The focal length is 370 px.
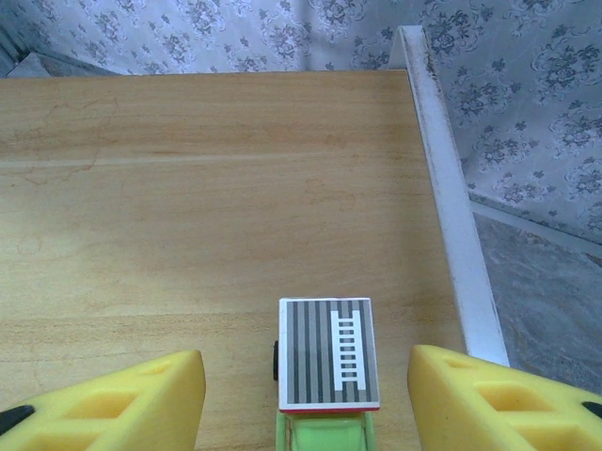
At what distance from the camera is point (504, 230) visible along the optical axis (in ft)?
1.701

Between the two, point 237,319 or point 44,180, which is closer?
point 237,319

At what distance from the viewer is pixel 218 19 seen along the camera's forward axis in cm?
45.3

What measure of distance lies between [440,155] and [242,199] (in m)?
0.082

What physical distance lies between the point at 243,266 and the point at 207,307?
20 mm

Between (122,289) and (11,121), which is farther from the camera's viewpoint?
(11,121)

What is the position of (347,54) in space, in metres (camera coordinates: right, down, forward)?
(0.053, -0.200, 0.425)

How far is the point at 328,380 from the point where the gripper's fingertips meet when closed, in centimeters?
0.7

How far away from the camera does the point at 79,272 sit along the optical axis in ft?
0.469

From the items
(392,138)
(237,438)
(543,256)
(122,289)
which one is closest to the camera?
(237,438)

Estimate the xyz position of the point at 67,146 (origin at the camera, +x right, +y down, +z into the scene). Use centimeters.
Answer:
(-10.9, -3.7, 16.8)

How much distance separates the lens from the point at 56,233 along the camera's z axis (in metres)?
0.150

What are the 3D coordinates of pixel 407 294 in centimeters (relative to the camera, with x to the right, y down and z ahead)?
(4.0, 2.6, 14.0)

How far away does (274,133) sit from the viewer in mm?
172

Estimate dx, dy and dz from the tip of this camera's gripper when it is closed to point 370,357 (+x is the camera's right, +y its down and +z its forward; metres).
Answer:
(0.017, -0.001, 0.003)

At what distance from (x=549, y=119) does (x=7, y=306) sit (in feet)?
1.586

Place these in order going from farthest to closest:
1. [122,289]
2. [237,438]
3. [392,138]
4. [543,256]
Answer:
[543,256] > [392,138] > [122,289] > [237,438]

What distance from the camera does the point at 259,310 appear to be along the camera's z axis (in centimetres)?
13.7

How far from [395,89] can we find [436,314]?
0.112m

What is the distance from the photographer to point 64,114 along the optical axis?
0.176 meters

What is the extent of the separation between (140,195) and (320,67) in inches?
14.27

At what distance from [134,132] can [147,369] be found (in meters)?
0.128

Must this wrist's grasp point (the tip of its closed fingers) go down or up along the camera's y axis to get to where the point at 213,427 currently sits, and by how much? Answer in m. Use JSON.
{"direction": "down", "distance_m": 0.031}

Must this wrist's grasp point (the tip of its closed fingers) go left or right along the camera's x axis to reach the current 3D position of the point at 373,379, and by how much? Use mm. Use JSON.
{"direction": "right", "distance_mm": 17}

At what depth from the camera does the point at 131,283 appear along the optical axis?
0.141 m

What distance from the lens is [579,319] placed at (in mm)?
467
